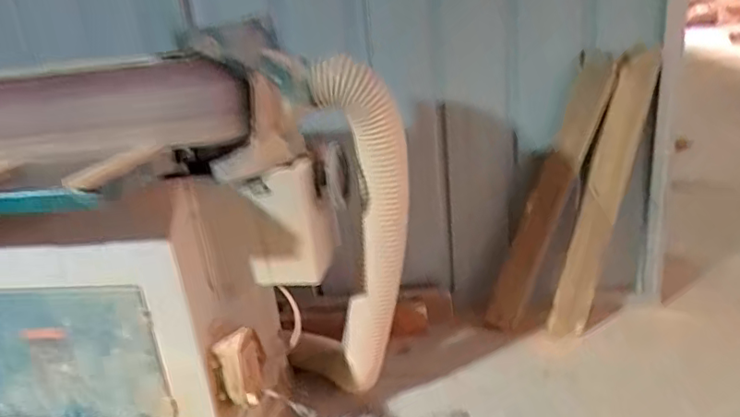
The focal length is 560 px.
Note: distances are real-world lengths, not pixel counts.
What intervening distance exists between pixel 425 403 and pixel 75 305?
977 millimetres

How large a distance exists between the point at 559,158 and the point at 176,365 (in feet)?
4.205

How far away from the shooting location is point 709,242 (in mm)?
2191

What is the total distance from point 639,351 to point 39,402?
1704 millimetres

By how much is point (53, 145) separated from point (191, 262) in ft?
1.353

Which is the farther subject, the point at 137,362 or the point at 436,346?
the point at 436,346

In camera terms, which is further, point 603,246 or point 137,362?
point 603,246

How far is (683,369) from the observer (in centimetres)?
166.0

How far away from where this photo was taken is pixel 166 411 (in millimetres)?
1358

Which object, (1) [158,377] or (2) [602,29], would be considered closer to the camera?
(1) [158,377]

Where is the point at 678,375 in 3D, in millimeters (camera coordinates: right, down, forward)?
(904, 491, 1639)

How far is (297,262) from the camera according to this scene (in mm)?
1337

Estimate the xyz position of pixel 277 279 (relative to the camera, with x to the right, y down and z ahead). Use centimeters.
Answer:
(-22.3, 17.2, 134.5)

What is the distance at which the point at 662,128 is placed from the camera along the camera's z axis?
179.5 cm

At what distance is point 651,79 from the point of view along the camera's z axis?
169.8cm

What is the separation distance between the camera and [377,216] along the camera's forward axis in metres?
1.415

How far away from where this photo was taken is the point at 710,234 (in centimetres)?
221.6

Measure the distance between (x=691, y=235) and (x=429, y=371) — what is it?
3.920 feet

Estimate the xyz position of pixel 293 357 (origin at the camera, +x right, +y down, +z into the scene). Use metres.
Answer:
(-0.231, 0.452, 1.696)

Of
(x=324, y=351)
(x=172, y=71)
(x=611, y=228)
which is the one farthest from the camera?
(x=611, y=228)

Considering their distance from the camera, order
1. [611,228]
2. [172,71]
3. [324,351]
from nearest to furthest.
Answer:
1. [172,71]
2. [324,351]
3. [611,228]

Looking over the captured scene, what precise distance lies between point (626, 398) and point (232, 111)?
4.335 ft

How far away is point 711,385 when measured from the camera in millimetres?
1608
